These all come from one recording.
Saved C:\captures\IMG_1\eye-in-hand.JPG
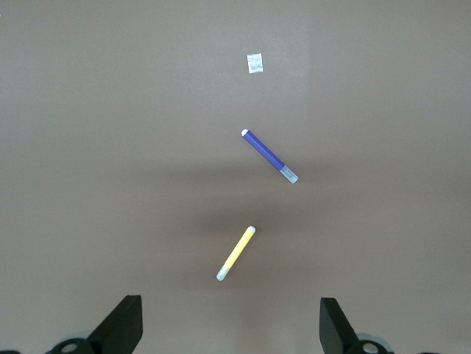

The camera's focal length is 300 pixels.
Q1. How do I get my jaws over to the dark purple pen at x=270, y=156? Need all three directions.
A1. Right by 1.7 inches / up by 3.5 inches / forward by 15.3 inches

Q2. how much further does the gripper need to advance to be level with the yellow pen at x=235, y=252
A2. About 16.6 inches

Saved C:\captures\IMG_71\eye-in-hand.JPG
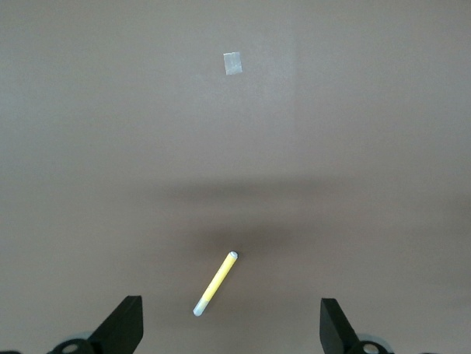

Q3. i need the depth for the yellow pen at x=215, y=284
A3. About 19.9 inches

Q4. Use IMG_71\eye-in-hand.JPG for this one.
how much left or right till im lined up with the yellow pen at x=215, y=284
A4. Left by 2.0 inches

